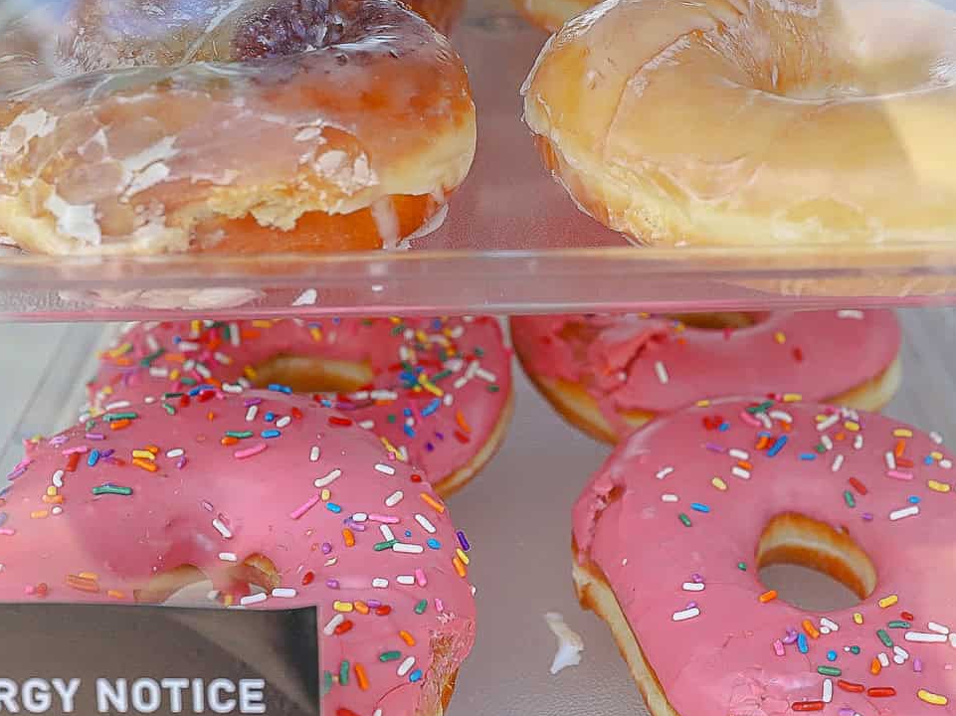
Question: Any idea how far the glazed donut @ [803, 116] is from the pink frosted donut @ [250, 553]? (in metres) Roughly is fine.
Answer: Around 0.13 metres

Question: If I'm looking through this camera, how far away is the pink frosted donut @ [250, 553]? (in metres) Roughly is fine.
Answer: Around 0.41 metres

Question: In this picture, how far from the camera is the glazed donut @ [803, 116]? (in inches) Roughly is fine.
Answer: Around 15 inches

